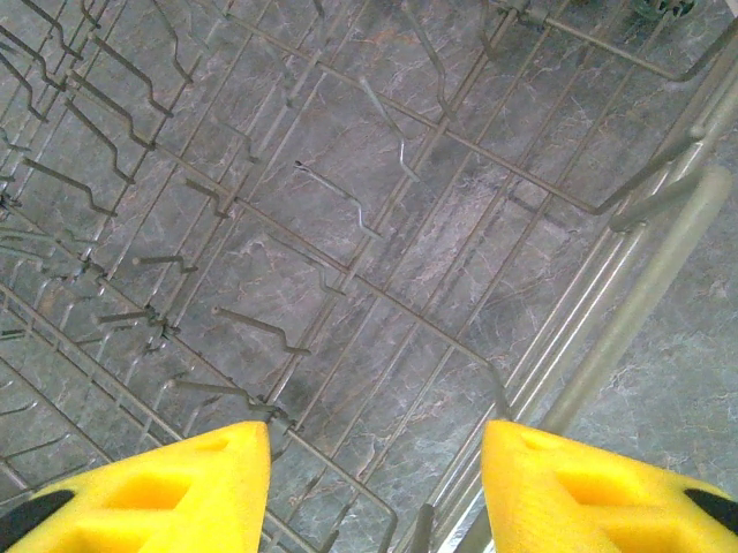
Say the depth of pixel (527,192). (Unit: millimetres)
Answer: I'd say 302 mm.
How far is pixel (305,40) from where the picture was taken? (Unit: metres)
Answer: That's 0.353 m.
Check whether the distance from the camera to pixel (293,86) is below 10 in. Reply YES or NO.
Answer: NO.
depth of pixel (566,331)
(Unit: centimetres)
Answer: About 15.2 cm from the camera.
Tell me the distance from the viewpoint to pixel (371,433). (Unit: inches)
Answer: Pixel (371,433) sits about 12.4 in away.
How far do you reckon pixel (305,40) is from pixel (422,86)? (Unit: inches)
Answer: I'd say 4.1 in.
